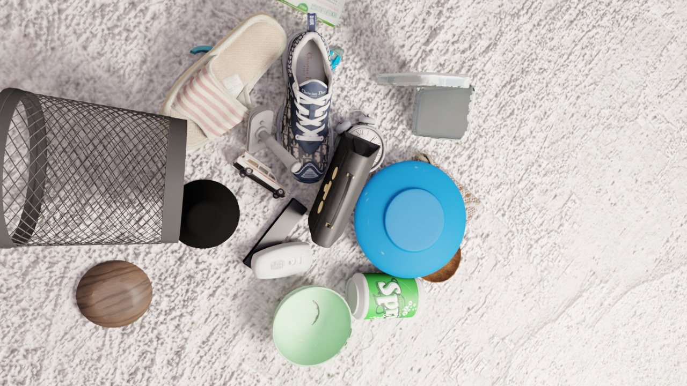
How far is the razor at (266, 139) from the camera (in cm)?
81.9
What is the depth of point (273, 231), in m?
0.900
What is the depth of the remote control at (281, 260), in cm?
89.9
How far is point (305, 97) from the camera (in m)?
0.762
